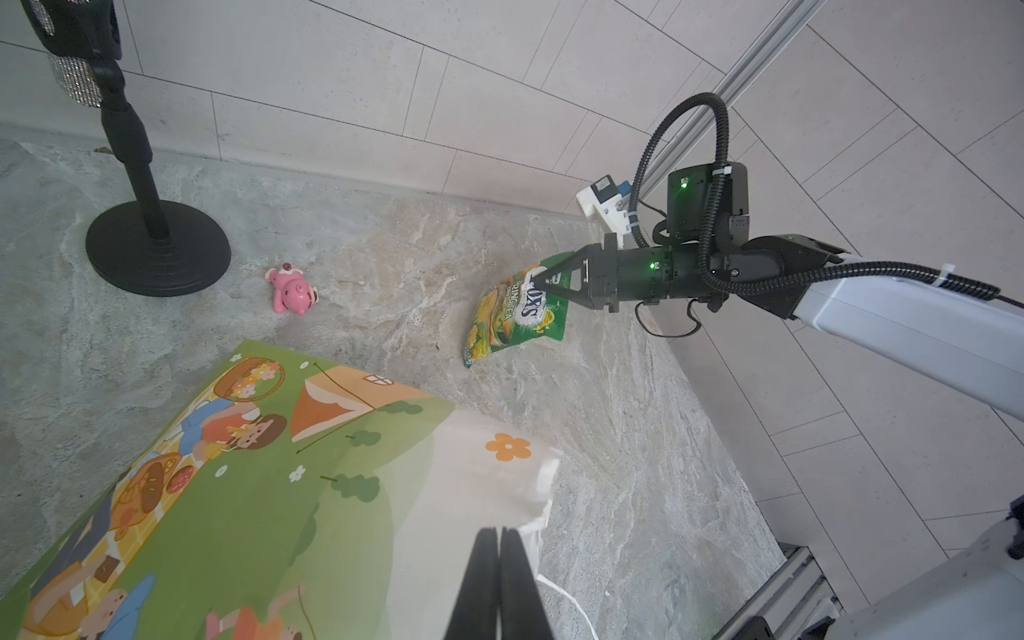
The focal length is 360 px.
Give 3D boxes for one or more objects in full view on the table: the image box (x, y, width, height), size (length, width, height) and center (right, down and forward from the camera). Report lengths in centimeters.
1. pink toy pig: [265, 262, 54, 54]; [6.5, 3.7, 2.9]; [-25.9, -3.3, 40.4] cm

